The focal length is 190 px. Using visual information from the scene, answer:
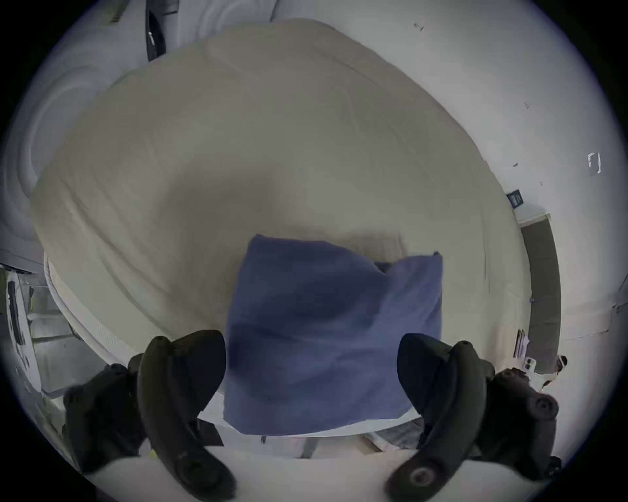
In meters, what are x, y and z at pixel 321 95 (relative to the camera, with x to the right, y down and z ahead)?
(0.012, -0.270, 0.245)

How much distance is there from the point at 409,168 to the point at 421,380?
325 mm

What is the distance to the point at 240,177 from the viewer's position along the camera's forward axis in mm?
166

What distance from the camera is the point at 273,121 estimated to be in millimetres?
196

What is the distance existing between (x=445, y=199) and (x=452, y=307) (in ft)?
0.705

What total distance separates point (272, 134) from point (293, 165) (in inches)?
2.08

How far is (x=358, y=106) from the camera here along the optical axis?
272mm

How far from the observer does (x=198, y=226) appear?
143 mm

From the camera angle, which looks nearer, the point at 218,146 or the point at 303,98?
the point at 218,146

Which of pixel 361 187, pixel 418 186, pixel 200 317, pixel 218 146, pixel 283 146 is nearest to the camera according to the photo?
pixel 200 317

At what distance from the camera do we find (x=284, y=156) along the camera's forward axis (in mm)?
190

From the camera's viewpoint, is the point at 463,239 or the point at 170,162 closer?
the point at 170,162

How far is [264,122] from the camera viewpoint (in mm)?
191

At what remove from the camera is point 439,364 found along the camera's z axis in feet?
0.183

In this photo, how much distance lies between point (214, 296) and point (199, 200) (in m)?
0.089

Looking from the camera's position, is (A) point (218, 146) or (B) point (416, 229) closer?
(A) point (218, 146)

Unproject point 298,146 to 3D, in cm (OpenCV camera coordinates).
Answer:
(-1.9, -12.7, 20.1)

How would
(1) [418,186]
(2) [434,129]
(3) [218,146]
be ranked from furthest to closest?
(2) [434,129] > (1) [418,186] > (3) [218,146]

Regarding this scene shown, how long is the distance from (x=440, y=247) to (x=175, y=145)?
0.405 metres

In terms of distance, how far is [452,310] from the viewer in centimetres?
26.1

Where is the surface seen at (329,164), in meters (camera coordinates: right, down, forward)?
(0.018, -0.108, 0.213)

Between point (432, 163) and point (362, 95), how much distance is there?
210 mm

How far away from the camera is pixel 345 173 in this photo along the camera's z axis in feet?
0.727
